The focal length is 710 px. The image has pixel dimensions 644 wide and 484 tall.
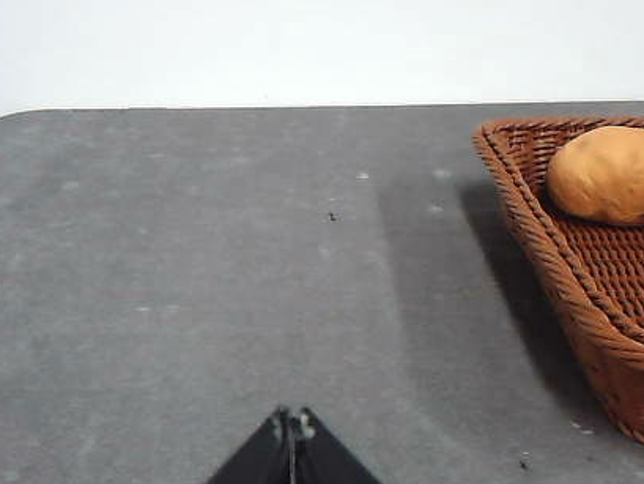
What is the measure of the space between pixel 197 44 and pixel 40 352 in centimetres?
44.2

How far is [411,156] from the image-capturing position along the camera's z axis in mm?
628

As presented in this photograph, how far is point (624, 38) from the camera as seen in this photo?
752 mm

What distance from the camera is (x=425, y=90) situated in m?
0.763

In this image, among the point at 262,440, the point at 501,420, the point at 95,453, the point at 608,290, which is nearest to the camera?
the point at 262,440

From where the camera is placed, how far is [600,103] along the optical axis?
0.773 m

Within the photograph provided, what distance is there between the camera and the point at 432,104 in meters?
0.762

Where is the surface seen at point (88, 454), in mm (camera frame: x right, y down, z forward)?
(-100, 92, 300)

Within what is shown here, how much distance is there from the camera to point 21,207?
528 millimetres

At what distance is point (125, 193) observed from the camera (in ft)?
1.814

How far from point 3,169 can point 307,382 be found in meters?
0.390

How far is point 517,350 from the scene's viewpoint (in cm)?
37.2

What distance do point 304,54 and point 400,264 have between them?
35.3 cm

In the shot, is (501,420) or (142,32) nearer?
(501,420)

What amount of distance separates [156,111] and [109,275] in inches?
13.86

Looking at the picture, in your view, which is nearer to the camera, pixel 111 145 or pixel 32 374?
pixel 32 374

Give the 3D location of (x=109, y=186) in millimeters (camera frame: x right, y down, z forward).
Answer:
(-169, -44, 567)

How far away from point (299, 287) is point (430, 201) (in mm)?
160

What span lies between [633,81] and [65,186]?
1.902 ft

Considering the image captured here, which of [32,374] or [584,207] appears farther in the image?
[584,207]

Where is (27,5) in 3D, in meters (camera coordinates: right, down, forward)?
(-0.285, -0.228, 0.700)

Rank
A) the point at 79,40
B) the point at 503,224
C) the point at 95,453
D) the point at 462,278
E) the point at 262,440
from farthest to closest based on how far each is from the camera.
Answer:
the point at 79,40 > the point at 503,224 > the point at 462,278 > the point at 95,453 > the point at 262,440

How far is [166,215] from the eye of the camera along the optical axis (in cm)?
51.7
